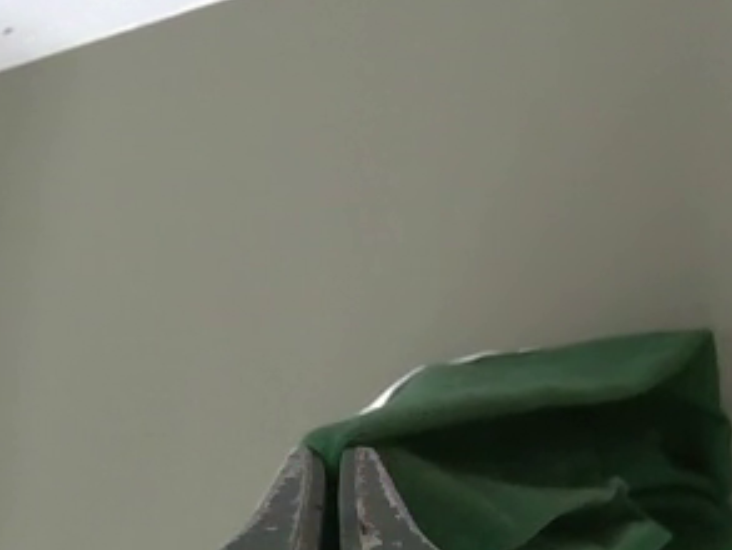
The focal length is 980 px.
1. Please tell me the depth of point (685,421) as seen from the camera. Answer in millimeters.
~414 mm
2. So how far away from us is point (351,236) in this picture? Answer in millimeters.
~562 mm
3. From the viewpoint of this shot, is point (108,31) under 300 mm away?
no
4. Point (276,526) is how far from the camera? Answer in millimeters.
~106 mm
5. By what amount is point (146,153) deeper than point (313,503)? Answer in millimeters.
~556 mm
